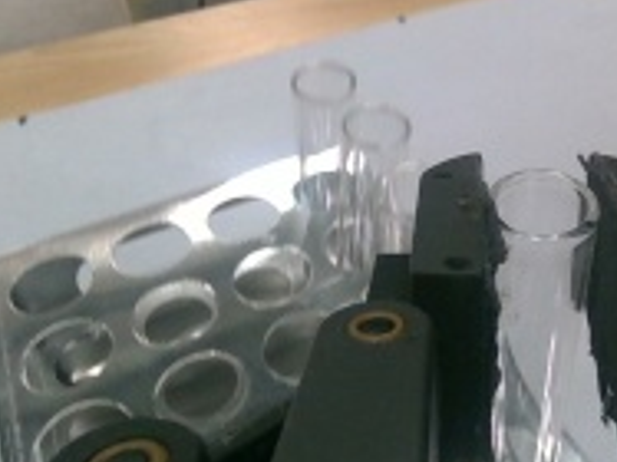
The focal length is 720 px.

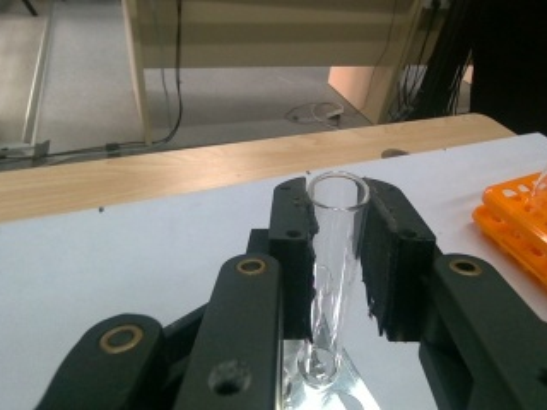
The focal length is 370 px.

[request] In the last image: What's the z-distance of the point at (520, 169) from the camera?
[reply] approx. 44.6 centimetres
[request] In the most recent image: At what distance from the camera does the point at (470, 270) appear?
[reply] approx. 7.2 centimetres
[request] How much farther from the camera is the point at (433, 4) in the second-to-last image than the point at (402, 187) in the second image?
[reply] 6.5 centimetres
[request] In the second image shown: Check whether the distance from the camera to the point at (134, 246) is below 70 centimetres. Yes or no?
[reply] yes
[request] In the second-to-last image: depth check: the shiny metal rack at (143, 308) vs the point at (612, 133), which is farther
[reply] the point at (612, 133)
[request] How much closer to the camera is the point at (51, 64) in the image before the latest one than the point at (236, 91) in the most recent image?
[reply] 168.8 centimetres
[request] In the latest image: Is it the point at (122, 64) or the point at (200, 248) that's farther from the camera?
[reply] the point at (122, 64)
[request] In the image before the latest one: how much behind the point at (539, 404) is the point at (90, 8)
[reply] approx. 180.2 centimetres
